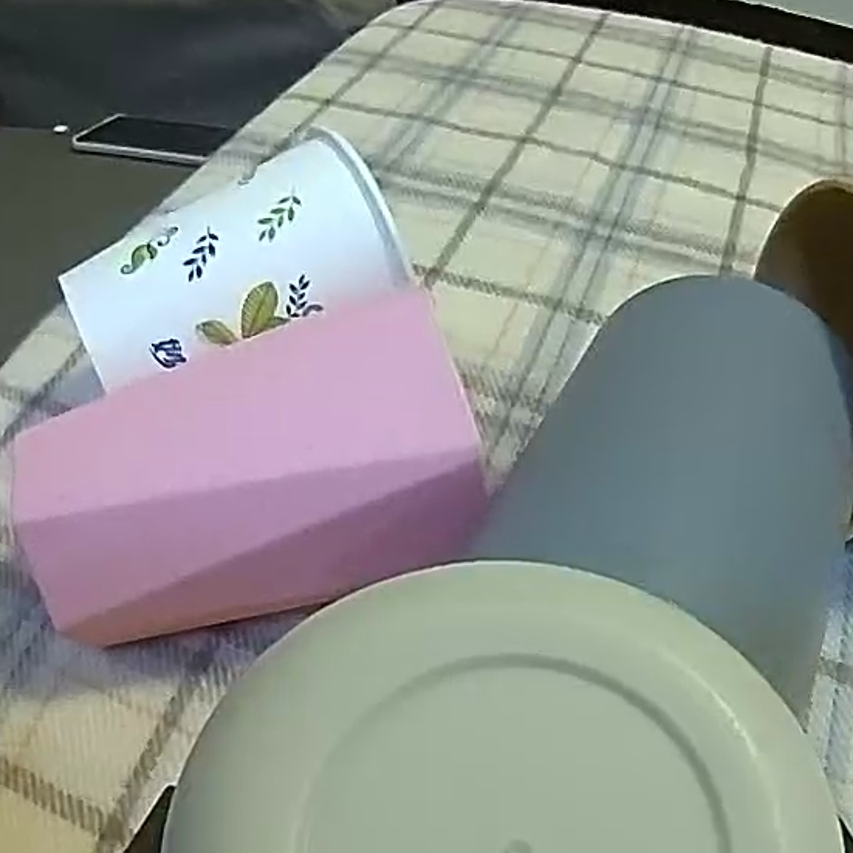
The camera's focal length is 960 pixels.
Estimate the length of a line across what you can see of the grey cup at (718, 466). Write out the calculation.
True size ≈ 6.2 cm
Opposite edges: (560, 392), (846, 526)
Size in pixels = √((846 − 560)² + (526 − 392)²) = 316 px
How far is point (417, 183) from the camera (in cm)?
34.3
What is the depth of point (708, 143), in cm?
37.5
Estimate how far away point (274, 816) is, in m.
0.08
